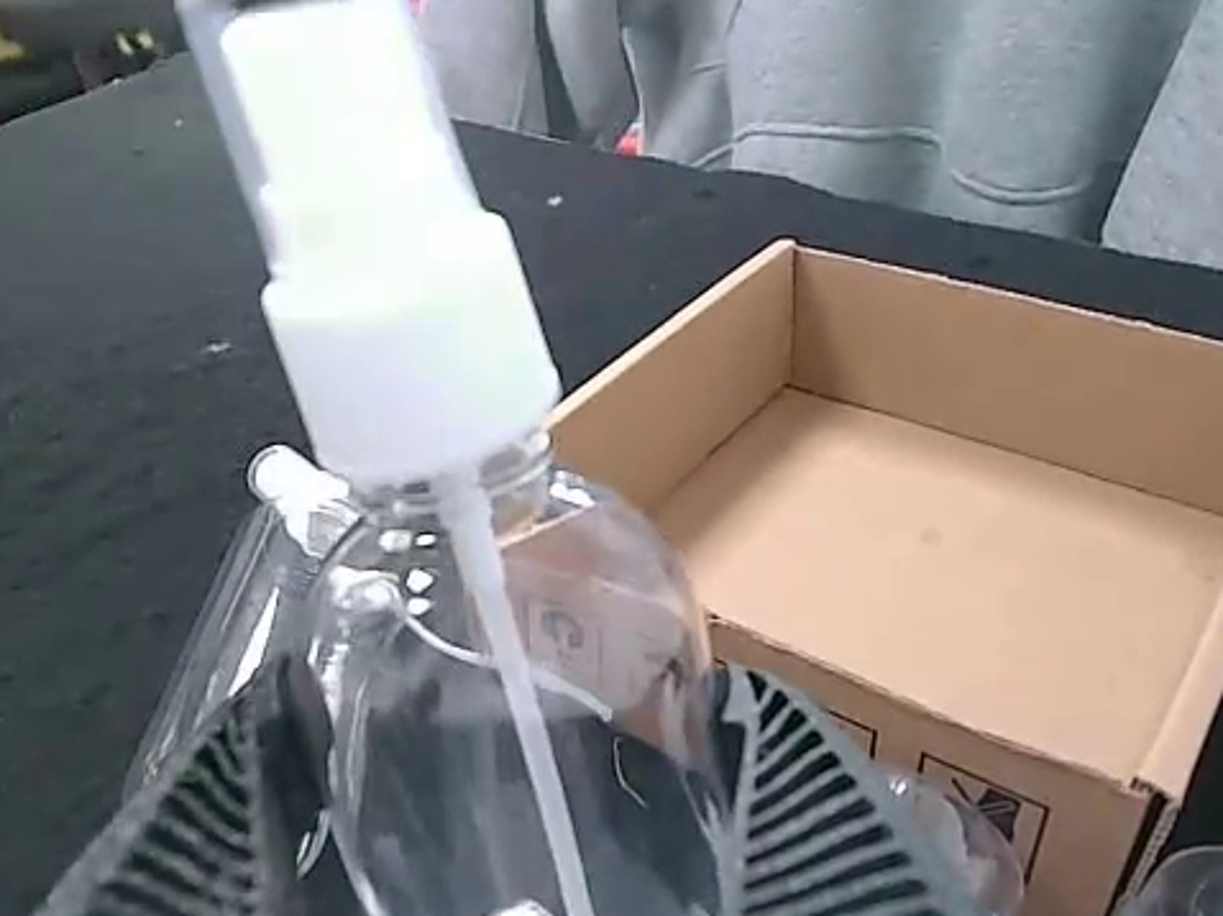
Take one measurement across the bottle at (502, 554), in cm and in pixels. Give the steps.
Real size: about 3.5 cm
Edges: (315, 582), (657, 532)
Apparent size = sqrt((657 - 315)^2 + (582 - 532)^2) = 346 px
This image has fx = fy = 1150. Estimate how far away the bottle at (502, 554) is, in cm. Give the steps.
Depth = focal length * real size / apparent size = 1150 * 3.5 / 346 = 11.6 cm
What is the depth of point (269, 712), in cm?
11.2
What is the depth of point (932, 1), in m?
0.613
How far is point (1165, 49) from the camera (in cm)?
55.7
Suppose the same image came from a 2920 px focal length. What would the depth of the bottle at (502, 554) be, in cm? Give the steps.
Depth = focal length * real size / apparent size = 2920 * 3.5 / 346 = 29.5 cm
